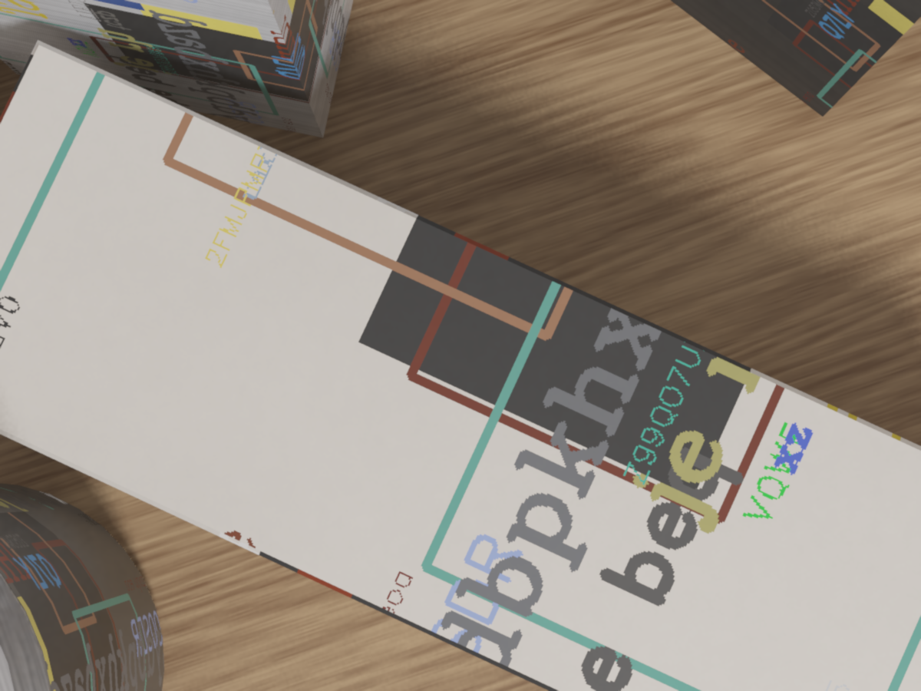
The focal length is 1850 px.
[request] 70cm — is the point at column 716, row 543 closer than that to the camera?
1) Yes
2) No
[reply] 1
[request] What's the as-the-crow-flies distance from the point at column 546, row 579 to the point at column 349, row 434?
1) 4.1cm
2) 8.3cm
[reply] 1
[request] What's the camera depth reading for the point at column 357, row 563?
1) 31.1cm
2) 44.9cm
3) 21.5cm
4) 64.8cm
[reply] 1
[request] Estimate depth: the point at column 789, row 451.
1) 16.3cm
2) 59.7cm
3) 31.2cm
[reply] 3
